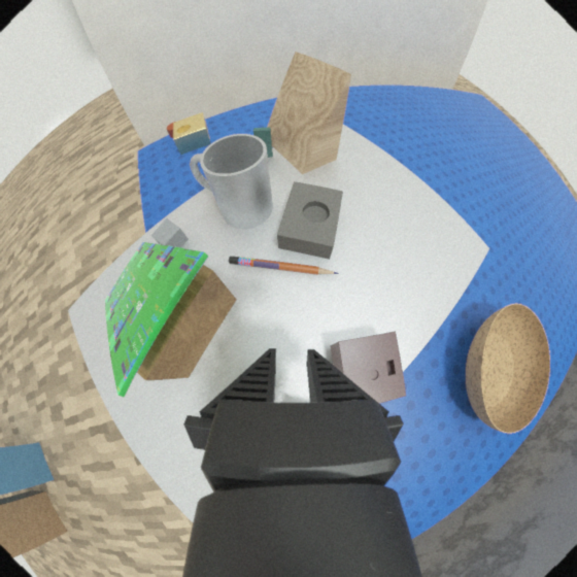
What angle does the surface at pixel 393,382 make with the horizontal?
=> 0°
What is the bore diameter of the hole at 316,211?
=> 3.0 cm
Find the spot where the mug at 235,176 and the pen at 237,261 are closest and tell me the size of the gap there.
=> 4.0 cm
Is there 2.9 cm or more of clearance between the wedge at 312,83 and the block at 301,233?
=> yep
